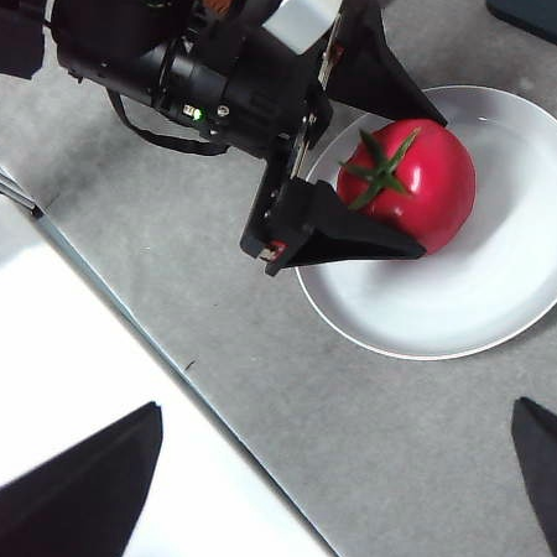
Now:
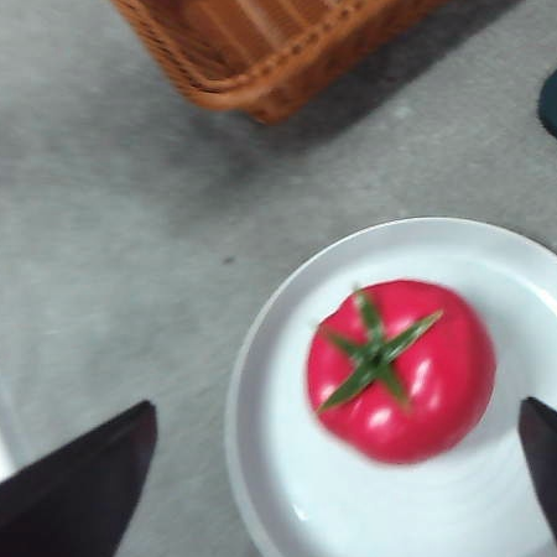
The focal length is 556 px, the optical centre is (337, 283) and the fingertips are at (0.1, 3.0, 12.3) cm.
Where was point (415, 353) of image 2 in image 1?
[408, 162]
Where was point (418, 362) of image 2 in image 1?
[411, 167]
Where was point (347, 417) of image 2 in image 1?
[370, 211]
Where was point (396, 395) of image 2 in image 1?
[400, 192]
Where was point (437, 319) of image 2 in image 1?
[420, 137]
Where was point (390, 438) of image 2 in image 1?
[401, 221]
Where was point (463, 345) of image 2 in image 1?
[441, 150]
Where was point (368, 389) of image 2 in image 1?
[380, 193]
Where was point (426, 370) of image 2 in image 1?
[418, 172]
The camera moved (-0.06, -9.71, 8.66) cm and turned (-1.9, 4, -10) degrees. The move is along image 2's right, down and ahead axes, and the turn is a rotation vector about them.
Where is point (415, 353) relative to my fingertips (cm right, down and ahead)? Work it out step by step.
Same point in image 1: (408, 162)
Lens distortion: small
Without the rotation = (408, 162) rotated by (1.9, -4, 10) degrees = (391, 154)
Parallax in y = 154 - 353 = -199 px
Pixels from centre = 154 - 283 = -129 px
Depth = (focal length * move down - pixels from centre * move ahead) / parallax = (556 * (-9.71) - (-129) * 8.66) / (-199) = (-5398.76 - (-1117.14)) / (-199) = -4281.62 / (-199) = 21.5 cm
Right of the camera = (x - centre x) * depth / focal length = (415 - 337) * 21.5 / 556 = 3.0 cm
Down from the camera = (y - centre y) * depth / focal length = (353 - 283) * 21.5 / 556 = 2.7 cm
From the fingertips = (right, down, depth) - fingertips = (3.0, 2.7, 21.5) - (0.1, 3.0, 12.3) = (2.9, -0.3, 9.2) cm
Would the fingertips close on that exact spot? no
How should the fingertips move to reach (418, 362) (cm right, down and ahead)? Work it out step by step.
Same point in image 1: (411, 167)
Lens distortion: small
Without the rotation = (411, 167) rotated by (1.9, -4, 10) degrees = (393, 160)
Parallax in y = 160 - 362 = -202 px
Pixels from centre = 160 - 283 = -123 px
Depth = (focal length * move down - pixels from centre * move ahead) / parallax = (556 * (-9.71) - (-123) * 8.66) / (-202) = (-5398.76 - (-1065.18)) / (-202) = -4333.58 / (-202) = 21.5 cm
Right of the camera = (x - centre x) * depth / focal length = (418 - 337) * 21.5 / 556 = 3.1 cm
Down from the camera = (y - centre y) * depth / focal length = (362 - 283) * 21.5 / 556 = 3.1 cm
From the fingertips = (right, down, depth) - fingertips = (3.1, 3.1, 21.5) - (0.1, 3.0, 12.3) = (3.0, 0.1, 9.2) cm
Would the fingertips close on that exact spot? no
